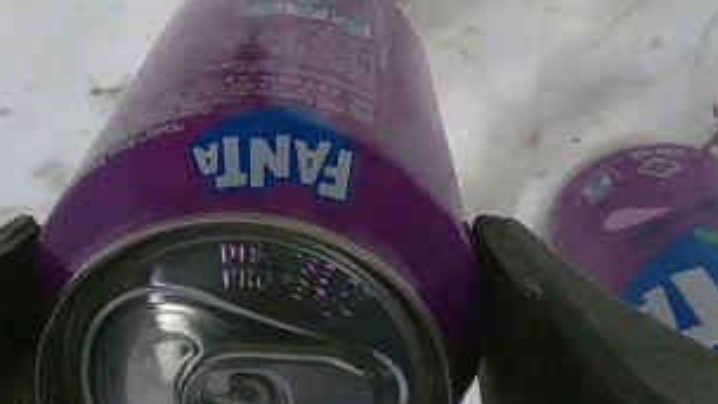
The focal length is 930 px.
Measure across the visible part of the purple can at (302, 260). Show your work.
True span: about 5.8 cm
Edge pixels: (38, 251), (475, 267)
Span in the image = sqrt((475 - 38)^2 + (267 - 251)^2) = 437 px
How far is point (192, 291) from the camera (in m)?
0.114
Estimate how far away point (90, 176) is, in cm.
12.4
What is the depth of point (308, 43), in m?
0.146
